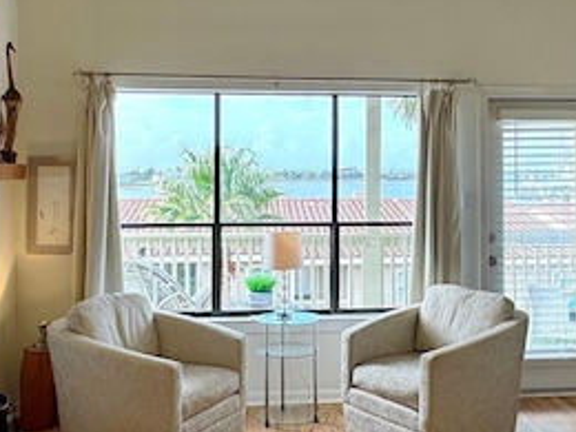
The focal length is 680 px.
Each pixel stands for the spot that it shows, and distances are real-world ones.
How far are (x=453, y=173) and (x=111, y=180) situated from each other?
2202mm

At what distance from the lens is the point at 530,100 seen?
4673 millimetres

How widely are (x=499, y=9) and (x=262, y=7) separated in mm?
1612

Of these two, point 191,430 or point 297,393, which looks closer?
point 191,430

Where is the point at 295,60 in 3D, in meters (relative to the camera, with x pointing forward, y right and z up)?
(4.53, 0.06, 1.03)

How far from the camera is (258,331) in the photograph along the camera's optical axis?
15.0 feet

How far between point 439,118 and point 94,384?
105 inches

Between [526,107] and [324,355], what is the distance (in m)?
2.19

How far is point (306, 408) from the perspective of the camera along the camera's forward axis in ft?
14.6

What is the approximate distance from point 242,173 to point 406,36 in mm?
1443

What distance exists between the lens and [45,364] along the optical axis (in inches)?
163

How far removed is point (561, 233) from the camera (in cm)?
473

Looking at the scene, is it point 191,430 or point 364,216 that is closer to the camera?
point 191,430

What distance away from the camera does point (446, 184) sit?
4.46m

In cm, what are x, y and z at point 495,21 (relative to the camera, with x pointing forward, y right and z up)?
(460, 141, 133)

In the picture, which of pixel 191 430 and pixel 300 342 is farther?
pixel 300 342

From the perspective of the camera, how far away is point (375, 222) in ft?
15.6

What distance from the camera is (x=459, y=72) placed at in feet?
15.1

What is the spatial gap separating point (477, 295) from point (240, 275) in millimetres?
1594

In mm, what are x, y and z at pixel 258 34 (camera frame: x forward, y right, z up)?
(4503, -194, 1203)

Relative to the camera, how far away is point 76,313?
3.53 meters
